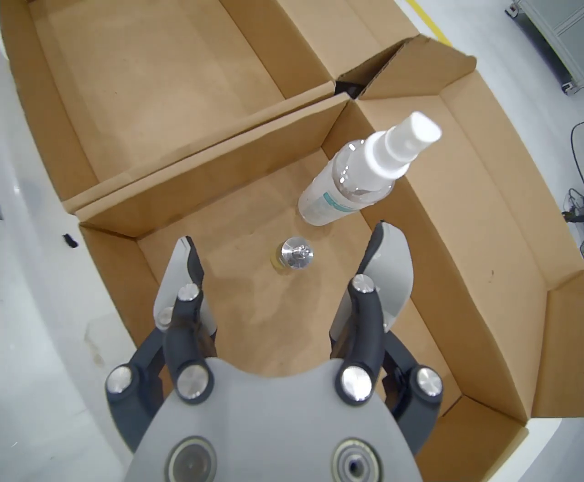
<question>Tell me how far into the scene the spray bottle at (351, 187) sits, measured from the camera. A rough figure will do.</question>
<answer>About 12cm.</answer>
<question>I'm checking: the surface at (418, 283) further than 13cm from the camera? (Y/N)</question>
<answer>Y.</answer>
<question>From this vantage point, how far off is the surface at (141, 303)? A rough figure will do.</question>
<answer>About 15cm.</answer>
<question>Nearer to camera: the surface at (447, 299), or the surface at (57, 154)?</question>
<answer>The surface at (57, 154).</answer>
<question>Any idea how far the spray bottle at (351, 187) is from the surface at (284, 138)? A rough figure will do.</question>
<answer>About 8cm.</answer>
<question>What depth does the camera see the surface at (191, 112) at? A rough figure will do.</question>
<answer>About 22cm.</answer>
